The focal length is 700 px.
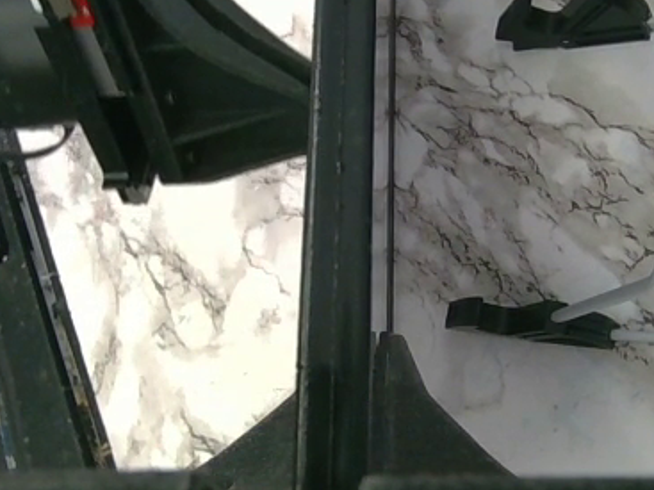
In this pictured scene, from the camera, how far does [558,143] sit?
1.095ft

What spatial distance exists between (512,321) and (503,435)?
0.169 feet

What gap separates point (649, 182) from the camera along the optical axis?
0.30 metres

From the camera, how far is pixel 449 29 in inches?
15.56

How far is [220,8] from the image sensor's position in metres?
0.27

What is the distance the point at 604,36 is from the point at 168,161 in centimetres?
21.5

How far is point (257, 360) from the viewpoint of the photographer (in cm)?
40.3

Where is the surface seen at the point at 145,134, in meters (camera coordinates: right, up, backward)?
(-0.069, 0.042, -0.277)

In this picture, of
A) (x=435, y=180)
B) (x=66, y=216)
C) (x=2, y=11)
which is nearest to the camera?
(x=2, y=11)

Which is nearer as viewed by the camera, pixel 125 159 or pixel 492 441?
pixel 125 159

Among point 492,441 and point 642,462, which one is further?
point 492,441

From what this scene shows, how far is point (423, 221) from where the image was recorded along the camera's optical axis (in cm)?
36.7

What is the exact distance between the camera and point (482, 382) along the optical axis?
1.052 ft

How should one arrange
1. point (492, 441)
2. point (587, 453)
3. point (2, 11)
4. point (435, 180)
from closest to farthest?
point (2, 11) < point (587, 453) < point (492, 441) < point (435, 180)

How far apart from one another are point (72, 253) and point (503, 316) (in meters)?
0.35

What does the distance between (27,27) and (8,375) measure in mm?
353

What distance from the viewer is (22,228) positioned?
590 mm

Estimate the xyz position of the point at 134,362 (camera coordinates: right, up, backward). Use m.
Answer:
(-0.123, -0.076, -0.463)

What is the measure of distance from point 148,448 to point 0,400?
0.17 m

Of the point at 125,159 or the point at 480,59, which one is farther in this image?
the point at 480,59

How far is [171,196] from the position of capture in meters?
0.49

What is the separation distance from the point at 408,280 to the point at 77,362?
0.857 ft

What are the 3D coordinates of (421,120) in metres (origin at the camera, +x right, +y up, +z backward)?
(0.053, 0.069, -0.388)
